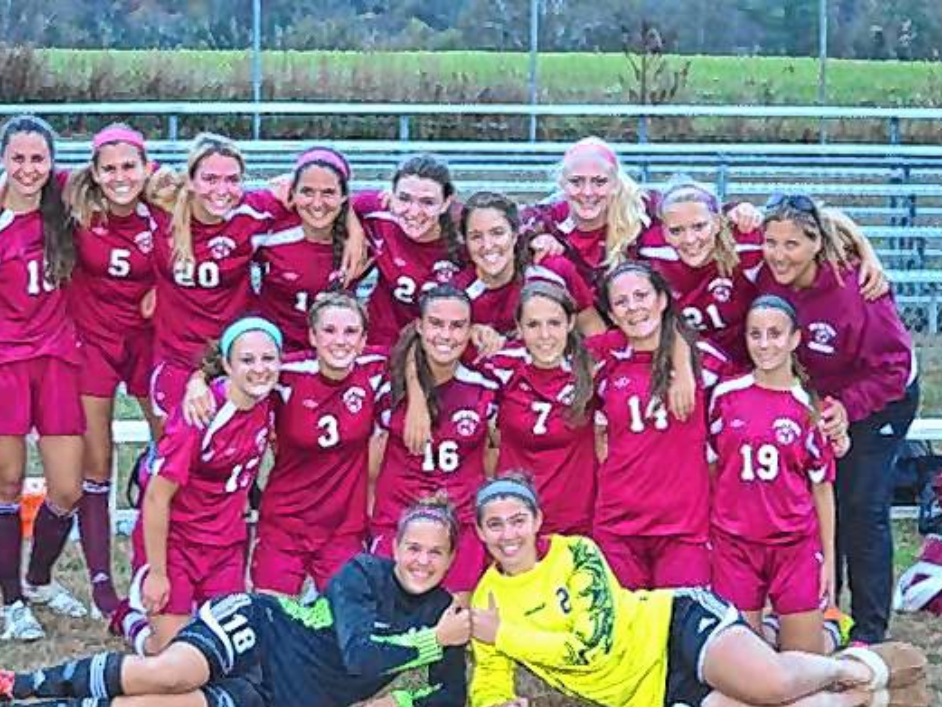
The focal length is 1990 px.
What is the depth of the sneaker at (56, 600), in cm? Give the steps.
Edge pixels: (24, 586), (88, 610)
Actual size across the view ≈ 24.3 cm
Size in the image = √((88 - 24)² + (610 - 586)²) = 68 px
Depth = focal length × actual size / size in the image = 1990 × 24.3 / 68 = 711.1 cm
